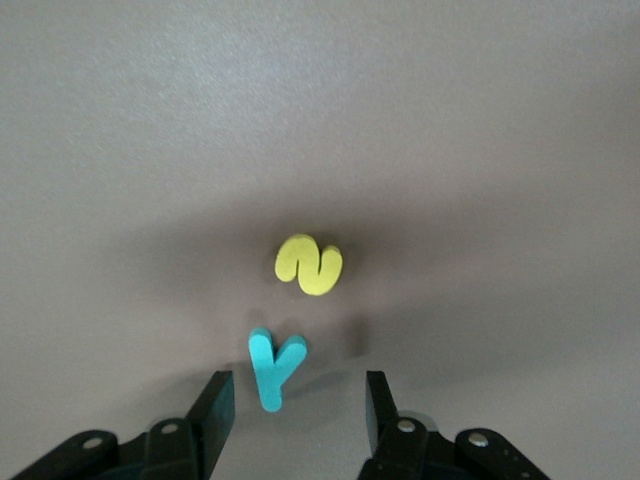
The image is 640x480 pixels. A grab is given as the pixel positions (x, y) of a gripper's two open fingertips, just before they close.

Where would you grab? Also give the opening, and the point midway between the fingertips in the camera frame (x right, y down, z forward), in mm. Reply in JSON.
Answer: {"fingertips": [[288, 309], [328, 212]], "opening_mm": 43, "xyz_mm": [-6, 7, 154]}

